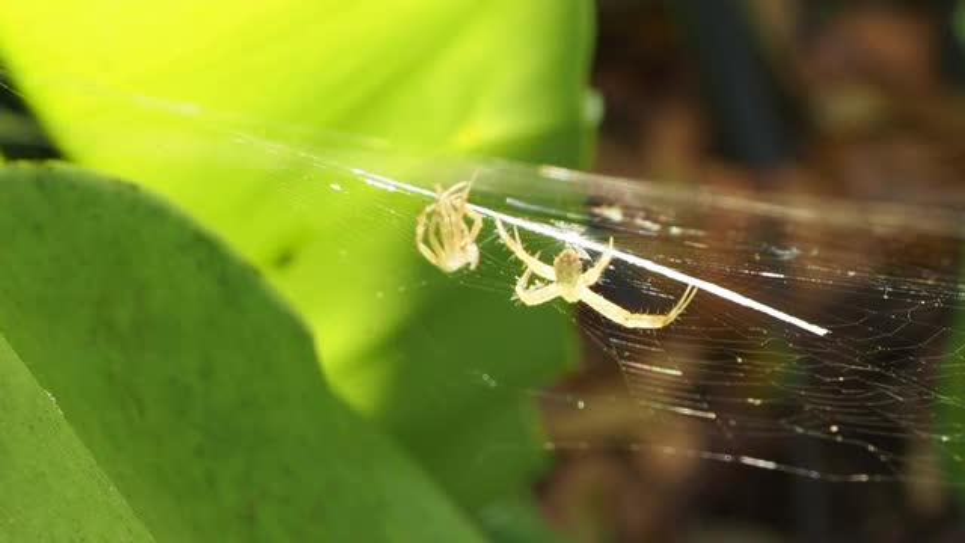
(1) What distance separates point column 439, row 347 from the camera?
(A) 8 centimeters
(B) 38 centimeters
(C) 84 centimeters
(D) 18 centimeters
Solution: (D)
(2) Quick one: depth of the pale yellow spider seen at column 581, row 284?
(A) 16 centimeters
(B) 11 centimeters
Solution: (A)
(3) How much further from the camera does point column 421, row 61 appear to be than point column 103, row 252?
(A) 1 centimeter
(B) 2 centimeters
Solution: (B)
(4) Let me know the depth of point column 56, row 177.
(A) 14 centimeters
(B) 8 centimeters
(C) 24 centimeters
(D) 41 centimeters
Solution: (A)
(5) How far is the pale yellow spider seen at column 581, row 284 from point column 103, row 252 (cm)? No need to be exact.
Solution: 4 centimeters
